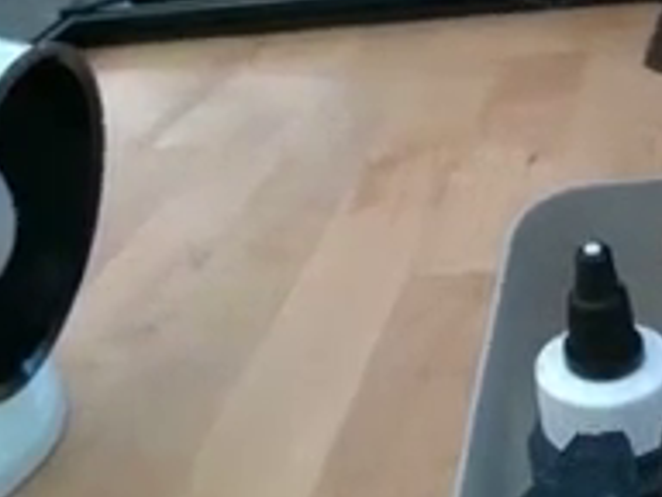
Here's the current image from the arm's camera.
Checking: how far is the spot at pixel (x=225, y=125) from my camera right now? Report lengths in centimeters. Leave out the unit.
62.0
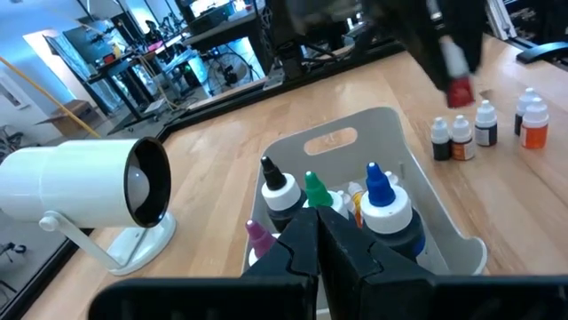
Checking: how far is the spot at pixel (x=27, y=237) from my camera right now? Report lengths in centimeters. Leave out the unit.
259.3
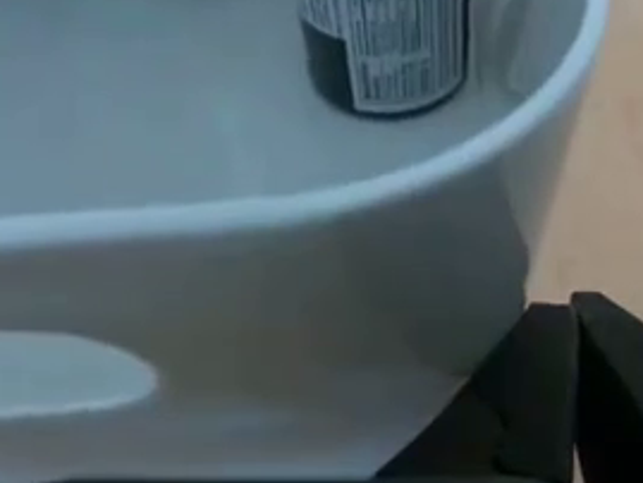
Checking: how far is the spot at pixel (x=182, y=20) from my camera right now? Report lengths in centimeters. Leave out the unit.
19.8
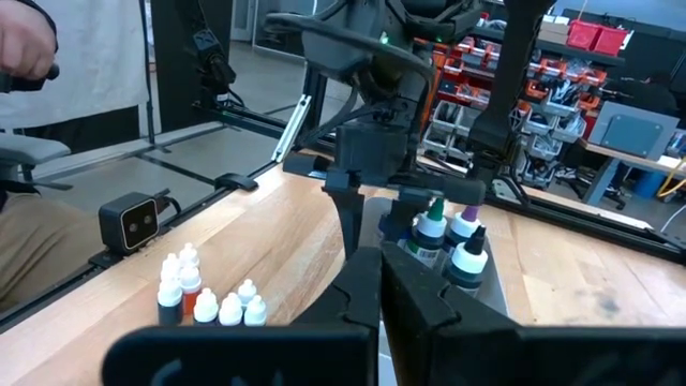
Checking: how far is the spot at pixel (x=107, y=52) from my camera right now? Report lengths in centimeters. Leave out the unit.
201.8
